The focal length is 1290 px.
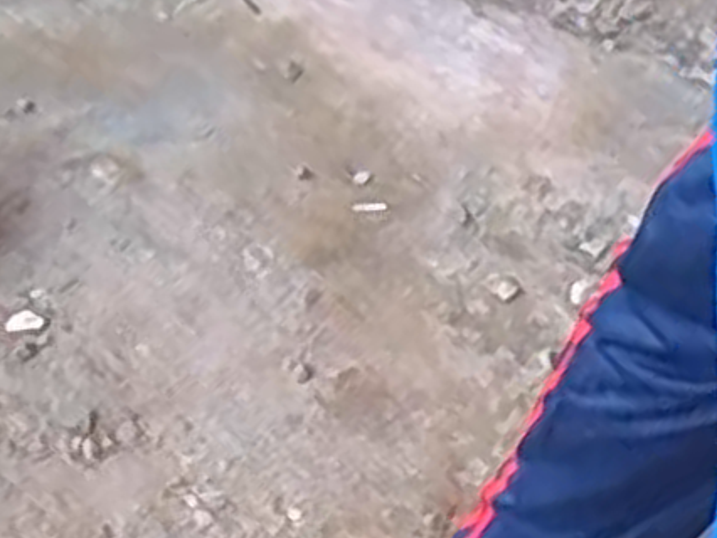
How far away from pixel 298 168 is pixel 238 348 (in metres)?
0.283

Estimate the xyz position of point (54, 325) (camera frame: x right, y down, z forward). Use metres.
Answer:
(-0.317, 0.060, 1.359)

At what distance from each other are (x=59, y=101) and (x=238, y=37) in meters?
0.256

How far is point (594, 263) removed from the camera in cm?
134.5

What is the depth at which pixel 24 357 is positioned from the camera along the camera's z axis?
1329 mm

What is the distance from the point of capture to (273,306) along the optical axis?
1347mm

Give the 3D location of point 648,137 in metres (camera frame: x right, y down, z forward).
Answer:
(0.326, -0.147, 1.466)

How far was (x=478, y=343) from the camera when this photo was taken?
50.08 inches

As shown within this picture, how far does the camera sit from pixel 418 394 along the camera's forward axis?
122.6 cm

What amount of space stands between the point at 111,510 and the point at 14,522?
87 millimetres

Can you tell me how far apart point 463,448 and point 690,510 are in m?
0.367

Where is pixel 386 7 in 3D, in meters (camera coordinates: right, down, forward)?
(0.038, -0.349, 1.777)

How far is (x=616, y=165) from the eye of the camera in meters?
1.442

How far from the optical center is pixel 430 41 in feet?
5.546

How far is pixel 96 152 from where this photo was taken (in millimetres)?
1567

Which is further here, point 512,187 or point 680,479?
point 512,187

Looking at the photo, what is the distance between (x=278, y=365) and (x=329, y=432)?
4.61 inches

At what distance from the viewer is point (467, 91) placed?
1557 millimetres

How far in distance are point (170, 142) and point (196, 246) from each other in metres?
0.178

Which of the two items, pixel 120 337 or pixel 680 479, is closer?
pixel 680 479
